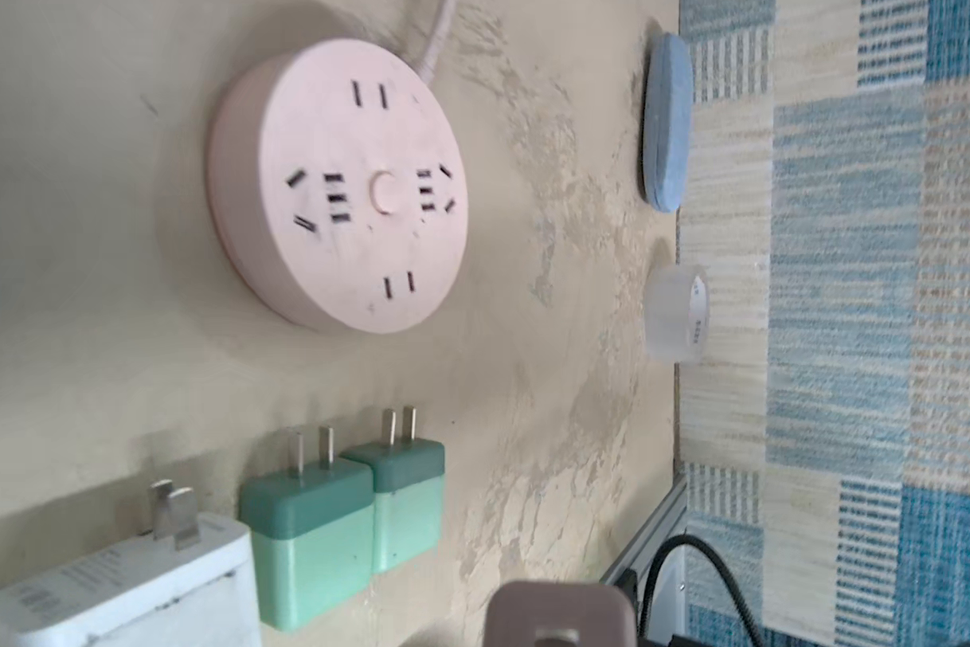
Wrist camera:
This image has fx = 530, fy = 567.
(1) I'd like to know the width of the round pink power strip located at (339, 193). Answer in a sentence.
Solution: The round pink power strip located at (339, 193) is approximately 0.100 meters in width.
(2) Give me the depth of the round pink power strip located at (339, 193). Answer in a sentence.
Solution: The estimated depth of the round pink power strip located at (339, 193) from the camera is 0.187 meters.
(3) In this picture, how far from the camera is the teal plug located at (403, 459)? Answer in a sentence.
Solution: The camera sees the teal plug located at (403, 459) at a depth of 0.226 meters.
(4) Length of the straight line joining the round pink power strip located at (339, 193) and the teal plug located at (403, 459)? Answer in a sentence.
Solution: The straight-line distance between the round pink power strip located at (339, 193) and the teal plug located at (403, 459) is 0.103 meters.
